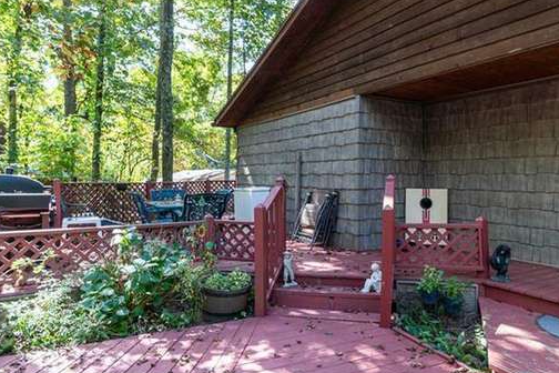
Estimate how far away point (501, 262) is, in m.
4.074
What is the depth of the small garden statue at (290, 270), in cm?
444.5
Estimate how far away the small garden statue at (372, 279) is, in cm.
412.9
